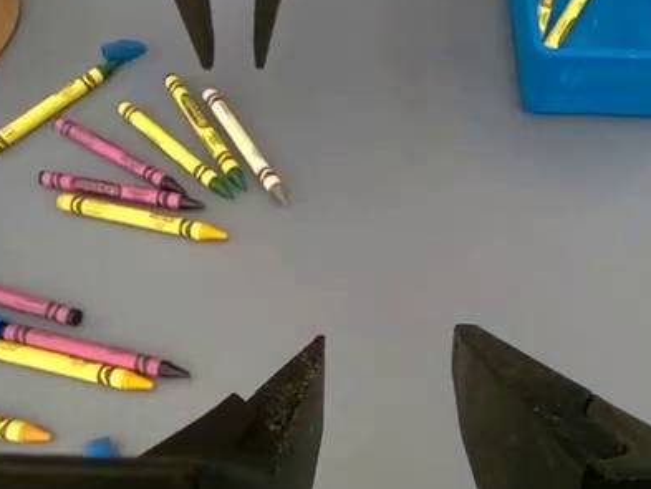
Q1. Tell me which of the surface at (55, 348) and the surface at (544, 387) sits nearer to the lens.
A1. The surface at (544, 387).

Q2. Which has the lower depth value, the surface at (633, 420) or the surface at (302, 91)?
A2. It looks like the surface at (633, 420) is nearer.

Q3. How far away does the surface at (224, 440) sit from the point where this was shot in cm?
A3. About 6.1 centimeters.

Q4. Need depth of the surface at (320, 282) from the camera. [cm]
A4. Estimated at 25.9 centimeters.

